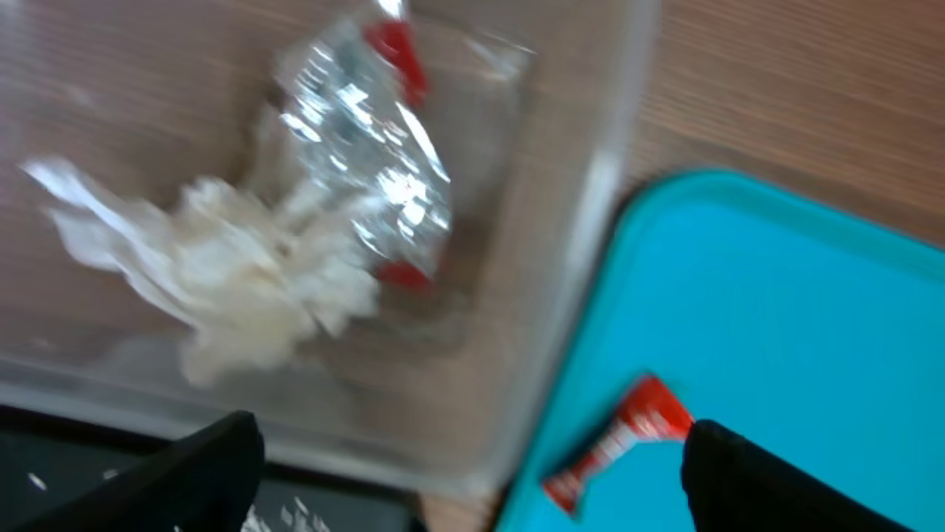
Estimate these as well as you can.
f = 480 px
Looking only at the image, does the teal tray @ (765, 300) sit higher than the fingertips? Yes.
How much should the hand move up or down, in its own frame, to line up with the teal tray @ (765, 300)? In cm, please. Down 5.8 centimetres.
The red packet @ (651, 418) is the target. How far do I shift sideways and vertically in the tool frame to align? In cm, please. Right 9.2 centimetres and down 10.5 centimetres.
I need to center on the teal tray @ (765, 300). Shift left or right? Right.
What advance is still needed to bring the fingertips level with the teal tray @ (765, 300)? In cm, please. 15.4 centimetres.
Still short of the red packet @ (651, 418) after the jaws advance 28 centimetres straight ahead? No.
